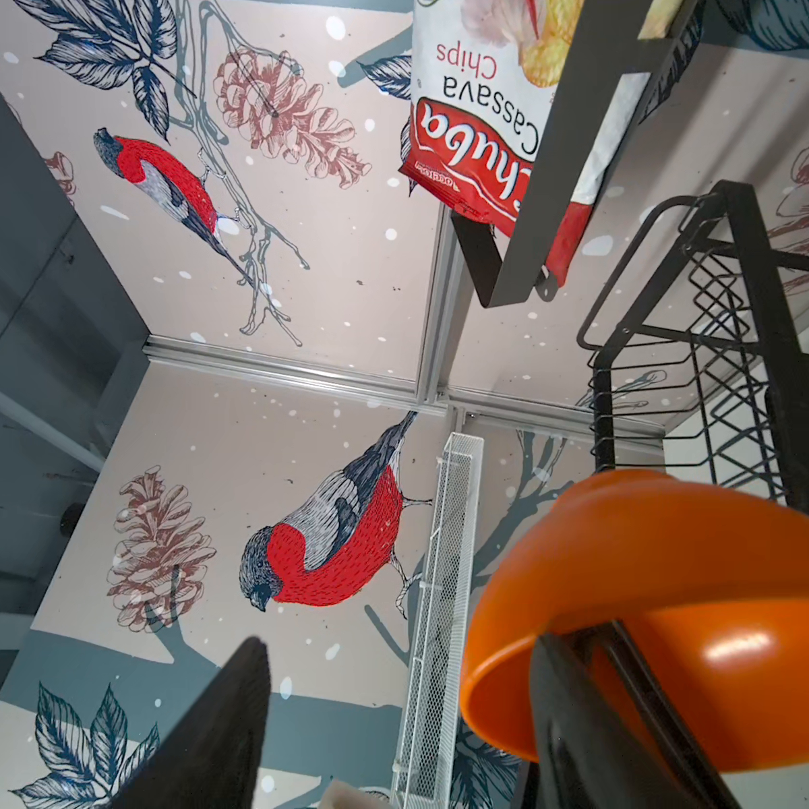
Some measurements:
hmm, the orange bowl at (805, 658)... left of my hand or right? right
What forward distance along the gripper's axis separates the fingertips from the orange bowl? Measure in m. about 0.023 metres
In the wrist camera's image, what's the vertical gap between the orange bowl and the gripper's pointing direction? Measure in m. 0.035 metres down
